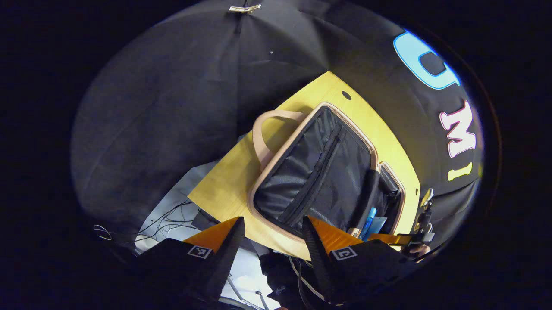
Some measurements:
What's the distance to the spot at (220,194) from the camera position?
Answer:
The camera is 0.195 m from the spot at (220,194).
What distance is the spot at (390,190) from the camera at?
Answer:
0.335 m.
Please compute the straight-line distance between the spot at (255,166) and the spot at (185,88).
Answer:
0.338 m
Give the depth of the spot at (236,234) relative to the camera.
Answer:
Close to 0.102 m.
